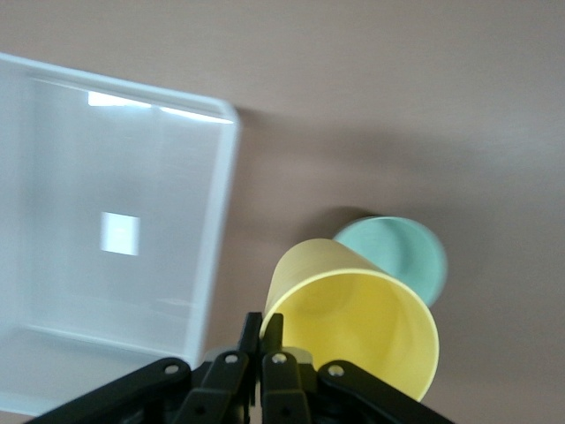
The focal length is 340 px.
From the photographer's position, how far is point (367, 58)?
33.3 centimetres

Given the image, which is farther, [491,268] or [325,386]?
[491,268]

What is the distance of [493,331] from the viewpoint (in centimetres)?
40.6

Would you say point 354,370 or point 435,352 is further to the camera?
point 435,352

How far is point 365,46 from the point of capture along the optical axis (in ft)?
1.084

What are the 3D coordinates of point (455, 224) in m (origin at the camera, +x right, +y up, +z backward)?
(0.187, -0.010, -0.374)

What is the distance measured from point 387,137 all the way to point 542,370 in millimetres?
349

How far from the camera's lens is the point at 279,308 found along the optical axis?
0.763 feet

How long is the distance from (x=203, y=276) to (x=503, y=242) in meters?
0.340

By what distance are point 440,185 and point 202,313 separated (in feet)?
0.998

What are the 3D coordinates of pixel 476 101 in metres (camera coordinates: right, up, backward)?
(0.192, 0.115, -0.341)

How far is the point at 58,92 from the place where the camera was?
345 millimetres

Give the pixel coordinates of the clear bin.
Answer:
[106,246]

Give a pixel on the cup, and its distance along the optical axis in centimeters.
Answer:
(354, 322), 22.0 centimeters

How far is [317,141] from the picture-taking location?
35.4 cm

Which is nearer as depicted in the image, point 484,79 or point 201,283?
point 484,79

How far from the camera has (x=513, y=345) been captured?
41.0 cm

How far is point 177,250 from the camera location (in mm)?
386

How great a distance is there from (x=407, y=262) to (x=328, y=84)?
21.0 cm
